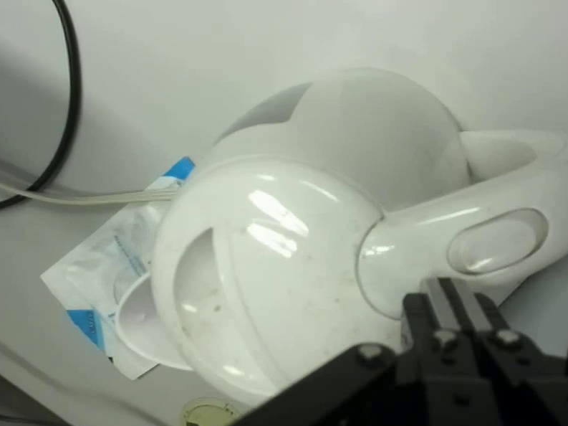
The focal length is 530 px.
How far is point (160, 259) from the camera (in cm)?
20.7
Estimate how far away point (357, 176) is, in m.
0.187
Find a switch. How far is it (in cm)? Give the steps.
Position in the image: (498, 242)
Edges: (449, 262), (547, 224)
Size in pixels = √((547 - 449)² + (262 - 224)²) = 105 px
Actual size ≈ 3.6 cm
Distance from the camera = focal length · actual size / size in pixels = 530 · 3.6 / 105 = 18.2 cm
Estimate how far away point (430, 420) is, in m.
0.095
